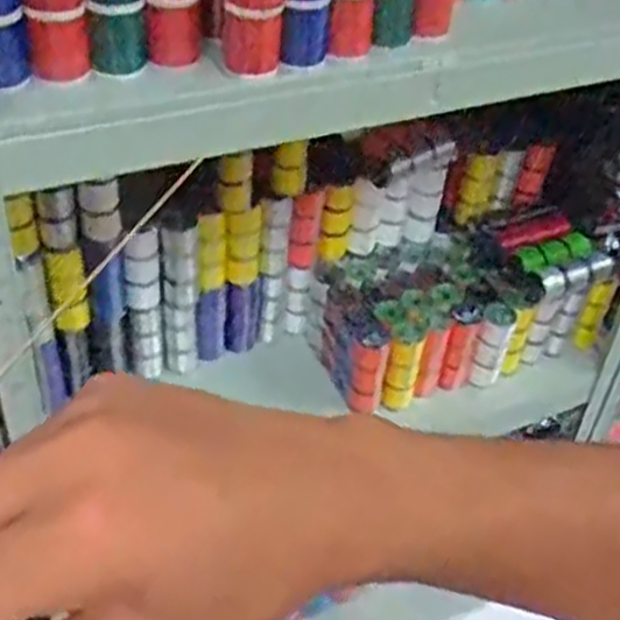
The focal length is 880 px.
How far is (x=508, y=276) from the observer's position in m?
1.162

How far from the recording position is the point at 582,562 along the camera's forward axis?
0.341m

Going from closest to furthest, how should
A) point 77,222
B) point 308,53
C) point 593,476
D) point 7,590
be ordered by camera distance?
point 7,590, point 593,476, point 308,53, point 77,222

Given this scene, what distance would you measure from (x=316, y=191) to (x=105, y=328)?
31.1cm

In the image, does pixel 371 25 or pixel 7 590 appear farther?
pixel 371 25

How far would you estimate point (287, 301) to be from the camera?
1204 millimetres

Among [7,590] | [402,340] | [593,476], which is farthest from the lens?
[402,340]

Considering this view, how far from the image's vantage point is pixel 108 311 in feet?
3.532

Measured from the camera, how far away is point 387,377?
112.3 cm

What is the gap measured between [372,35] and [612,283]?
0.628 metres

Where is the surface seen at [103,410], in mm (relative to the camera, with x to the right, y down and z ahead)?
(-59, 29, 251)

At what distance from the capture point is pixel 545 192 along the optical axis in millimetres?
1236

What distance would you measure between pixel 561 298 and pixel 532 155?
20.1cm

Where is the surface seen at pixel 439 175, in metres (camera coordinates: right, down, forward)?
(0.173, -0.179, 1.163)

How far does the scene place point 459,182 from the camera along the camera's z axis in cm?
121.8

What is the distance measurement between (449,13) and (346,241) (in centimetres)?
44.0

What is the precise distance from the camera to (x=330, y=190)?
1104mm

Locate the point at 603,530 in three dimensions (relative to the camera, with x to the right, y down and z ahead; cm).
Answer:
(11.3, 8.5, 34.0)

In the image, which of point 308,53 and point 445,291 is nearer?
point 308,53

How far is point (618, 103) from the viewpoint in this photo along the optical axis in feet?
3.445

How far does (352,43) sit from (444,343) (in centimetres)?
48.9

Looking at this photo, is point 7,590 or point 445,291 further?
point 445,291

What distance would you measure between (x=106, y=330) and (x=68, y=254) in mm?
129
